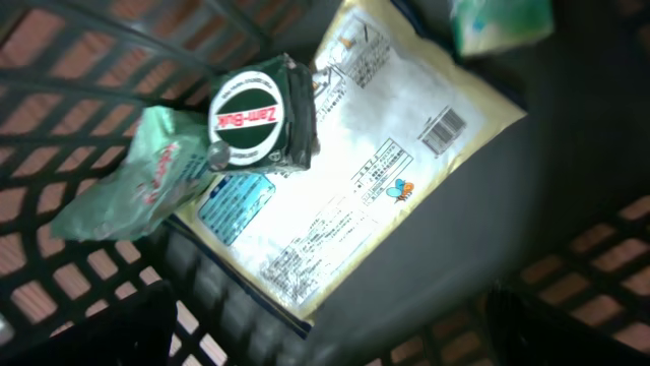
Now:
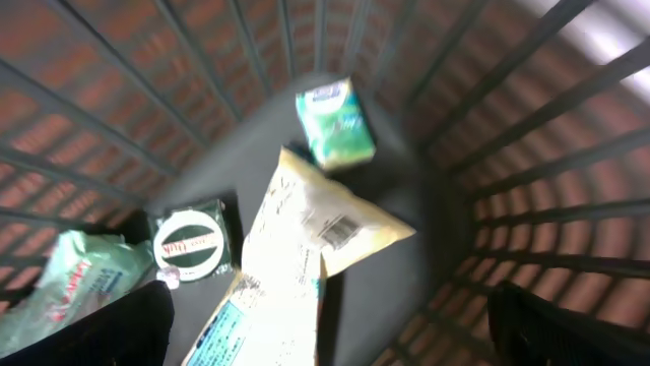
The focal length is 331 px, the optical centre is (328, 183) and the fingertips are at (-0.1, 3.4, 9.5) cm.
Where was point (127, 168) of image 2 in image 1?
[208, 28]
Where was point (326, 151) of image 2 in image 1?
[479, 24]
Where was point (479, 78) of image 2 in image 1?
out of view
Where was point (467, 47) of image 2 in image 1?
out of view
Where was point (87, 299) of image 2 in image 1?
[177, 185]
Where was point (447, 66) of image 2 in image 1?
out of view
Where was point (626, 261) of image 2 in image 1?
out of view
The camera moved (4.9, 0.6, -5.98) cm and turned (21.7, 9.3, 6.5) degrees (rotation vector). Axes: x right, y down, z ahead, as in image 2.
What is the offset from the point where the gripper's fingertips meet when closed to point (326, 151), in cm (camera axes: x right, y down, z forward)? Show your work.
In image 1: (479, 24)
Lens distortion: small
Corrected for the turn = (479, 24) rotated by (-21.7, -9.3, -6.5) degrees = (397, 154)
Parallax in x = 397 − 326 = 71 px
Pixels from centre = 397 − 328 = 69 px
Depth = (focal length × move right − pixels from centre × move ahead) ÷ parallax = (331 × 4.9 − 69 × (-5.98)) ÷ 71 = (1621.9 − (-412.62)) ÷ 71 = 2034.52 ÷ 71 = 28.7 cm
Right of the camera = (x − centre x) × depth ÷ focal length = (326 − 328) × 28.7 ÷ 331 = -0.2 cm
Down from the camera = (y − centre y) × depth ÷ focal length = (151 − 183) × 28.7 ÷ 331 = -2.8 cm
From the fingertips = (right, down, depth) − fingertips = (-0.2, -2.8, 28.7) − (-0.1, 3.4, 9.5) = (-0.1, -6.2, 19.2) cm
Is that point where the fingertips would close? no
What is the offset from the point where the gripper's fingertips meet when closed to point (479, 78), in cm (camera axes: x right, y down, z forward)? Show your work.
In image 1: out of view, so can't triangulate
Depth ≈ 20.4 cm
Right of the camera = (x − centre x) × depth ÷ focal length = (479 − 328) × 20.4 ÷ 331 = 9.3 cm
Down from the camera = (y − centre y) × depth ÷ focal length = (78 − 183) × 20.4 ÷ 331 = -6.5 cm
From the fingertips = (right, down, depth) − fingertips = (9.3, -6.5, 20.4) − (-0.1, 3.4, 9.5) = (9.4, -9.9, 10.9) cm
Is that point where the fingertips would close? no
